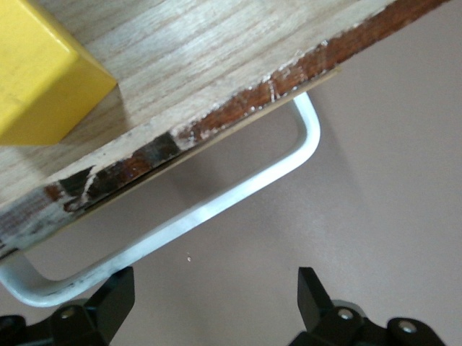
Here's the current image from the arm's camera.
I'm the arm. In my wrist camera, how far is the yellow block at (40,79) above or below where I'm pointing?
10.2 cm up
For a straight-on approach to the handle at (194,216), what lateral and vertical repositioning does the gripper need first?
0.9 cm to the left; 4.4 cm up
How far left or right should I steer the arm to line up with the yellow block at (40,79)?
5.8 cm to the left
